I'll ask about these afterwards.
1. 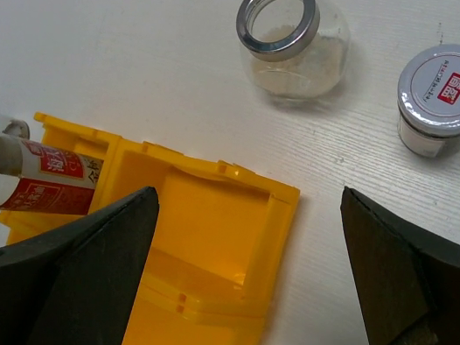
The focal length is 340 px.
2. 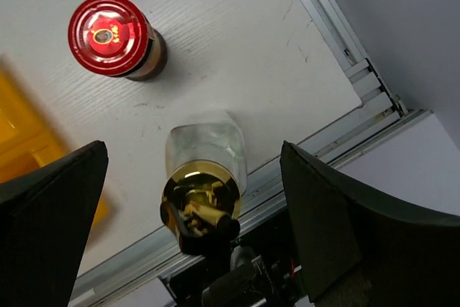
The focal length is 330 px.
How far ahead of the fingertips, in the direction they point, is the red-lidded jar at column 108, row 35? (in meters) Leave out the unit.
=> 0.133
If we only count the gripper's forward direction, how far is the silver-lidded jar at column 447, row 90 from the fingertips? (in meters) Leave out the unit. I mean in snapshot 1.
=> 0.096
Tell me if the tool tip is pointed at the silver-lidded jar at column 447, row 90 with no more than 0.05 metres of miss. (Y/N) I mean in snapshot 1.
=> N
